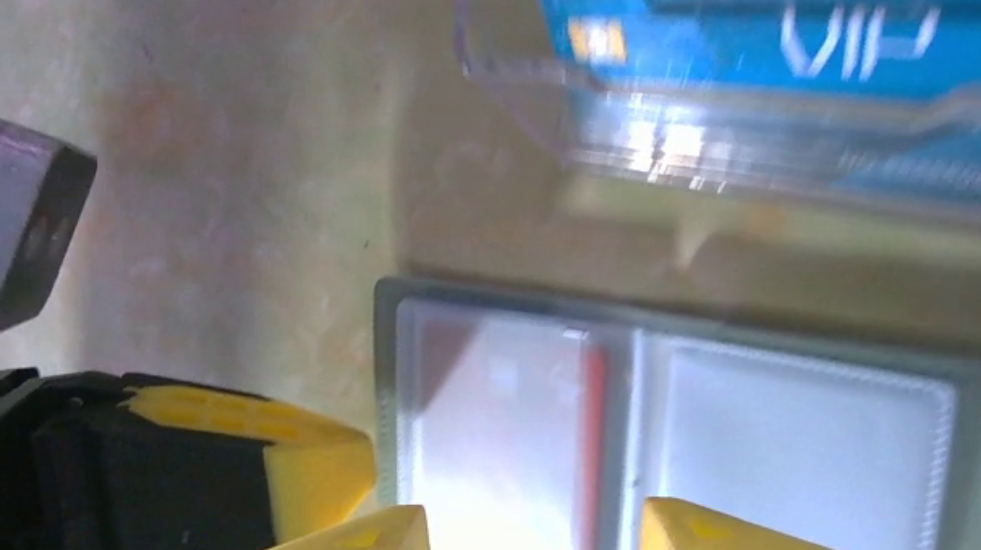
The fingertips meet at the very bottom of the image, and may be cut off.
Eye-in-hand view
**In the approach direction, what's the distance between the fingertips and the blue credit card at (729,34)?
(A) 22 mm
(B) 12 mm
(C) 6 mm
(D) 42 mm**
D

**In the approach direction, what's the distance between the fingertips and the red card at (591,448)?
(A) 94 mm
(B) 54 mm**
B

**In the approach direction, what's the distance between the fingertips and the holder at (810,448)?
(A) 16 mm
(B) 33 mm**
B

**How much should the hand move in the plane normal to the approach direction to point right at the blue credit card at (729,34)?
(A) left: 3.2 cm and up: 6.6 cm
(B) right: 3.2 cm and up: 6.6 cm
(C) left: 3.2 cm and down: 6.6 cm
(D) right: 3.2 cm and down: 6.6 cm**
B

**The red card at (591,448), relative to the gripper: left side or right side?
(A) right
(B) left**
A

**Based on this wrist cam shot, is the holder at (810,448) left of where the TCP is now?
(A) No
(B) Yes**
A

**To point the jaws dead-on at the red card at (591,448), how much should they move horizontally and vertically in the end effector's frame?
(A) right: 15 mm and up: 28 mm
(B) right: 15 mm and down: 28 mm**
B

